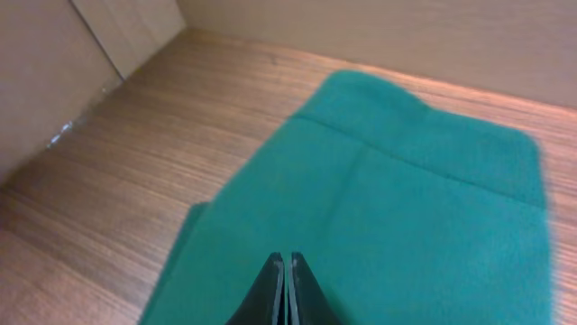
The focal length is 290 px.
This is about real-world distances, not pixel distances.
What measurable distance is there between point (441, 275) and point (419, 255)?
0.012 metres

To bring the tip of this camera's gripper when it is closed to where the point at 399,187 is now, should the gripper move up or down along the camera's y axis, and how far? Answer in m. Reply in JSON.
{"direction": "up", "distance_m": 0.021}

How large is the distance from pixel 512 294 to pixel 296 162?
11.5 cm

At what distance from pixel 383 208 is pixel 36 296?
0.751 ft

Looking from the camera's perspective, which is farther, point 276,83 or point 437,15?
point 276,83

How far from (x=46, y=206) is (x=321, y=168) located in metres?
0.230

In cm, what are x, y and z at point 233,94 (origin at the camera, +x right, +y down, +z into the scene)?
(-5.5, -6.8, 29.0)

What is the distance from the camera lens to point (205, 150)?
25.2 centimetres

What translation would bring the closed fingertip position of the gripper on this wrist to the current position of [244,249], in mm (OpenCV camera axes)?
(-19, 6, 40)

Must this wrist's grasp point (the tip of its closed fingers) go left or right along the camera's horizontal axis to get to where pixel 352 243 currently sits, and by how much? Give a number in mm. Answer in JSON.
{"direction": "right", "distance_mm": 31}

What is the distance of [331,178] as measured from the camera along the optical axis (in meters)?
0.151

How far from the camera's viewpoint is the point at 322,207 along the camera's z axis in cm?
14.4

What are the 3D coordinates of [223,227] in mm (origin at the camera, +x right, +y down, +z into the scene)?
(-32, 31, 142)

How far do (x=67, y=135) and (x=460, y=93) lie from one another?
1.214 ft

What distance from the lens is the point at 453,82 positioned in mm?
265

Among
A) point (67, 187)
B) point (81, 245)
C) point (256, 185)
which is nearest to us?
point (256, 185)

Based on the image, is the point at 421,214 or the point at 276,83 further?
the point at 276,83

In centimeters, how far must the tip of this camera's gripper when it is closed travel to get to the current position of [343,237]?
4.9

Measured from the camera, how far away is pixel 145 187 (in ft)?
0.771

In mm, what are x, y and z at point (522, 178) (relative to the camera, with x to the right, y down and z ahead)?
(121, 8, 150)

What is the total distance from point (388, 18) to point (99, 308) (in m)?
0.303

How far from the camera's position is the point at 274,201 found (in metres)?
0.147

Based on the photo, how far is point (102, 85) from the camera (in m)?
0.301

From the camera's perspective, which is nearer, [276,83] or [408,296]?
[408,296]

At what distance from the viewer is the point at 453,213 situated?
14.2 cm

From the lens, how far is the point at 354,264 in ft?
0.432

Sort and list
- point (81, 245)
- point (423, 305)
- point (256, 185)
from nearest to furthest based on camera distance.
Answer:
1. point (423, 305)
2. point (256, 185)
3. point (81, 245)
